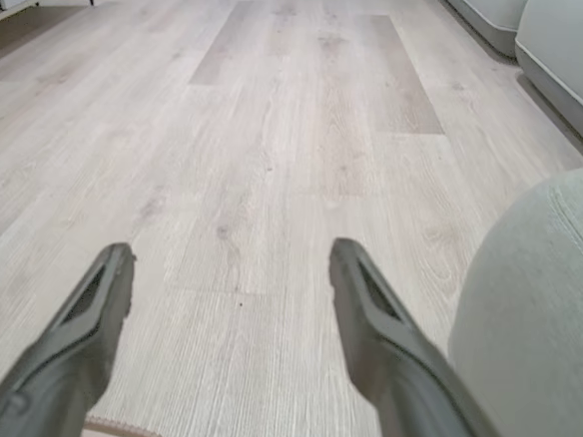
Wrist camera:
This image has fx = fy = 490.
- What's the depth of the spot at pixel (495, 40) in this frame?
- Roughly 176.1 centimeters from the viewpoint.
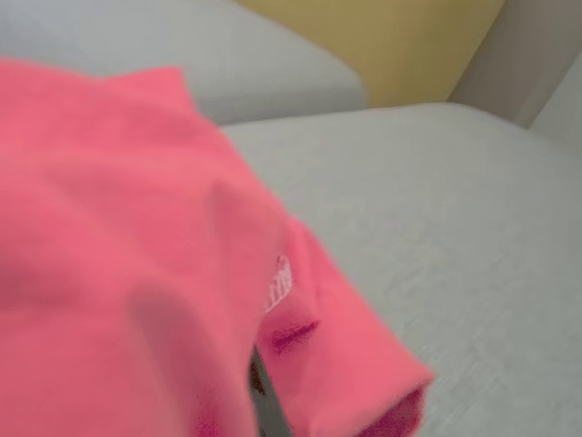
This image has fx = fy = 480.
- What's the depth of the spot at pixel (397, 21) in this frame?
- Roughly 92.8 centimeters from the viewpoint.
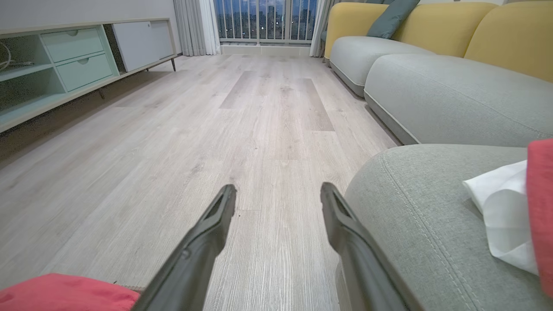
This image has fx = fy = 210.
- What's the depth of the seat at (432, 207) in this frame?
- Roughly 25.7 centimeters from the viewpoint.
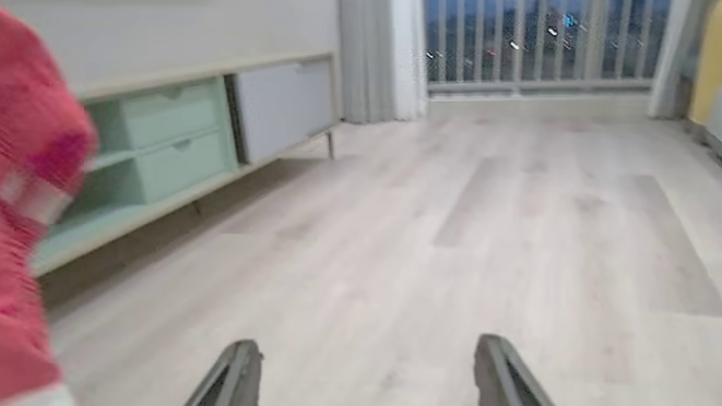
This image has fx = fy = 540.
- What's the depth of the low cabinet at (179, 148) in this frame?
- Roughly 173.5 centimeters from the viewpoint.
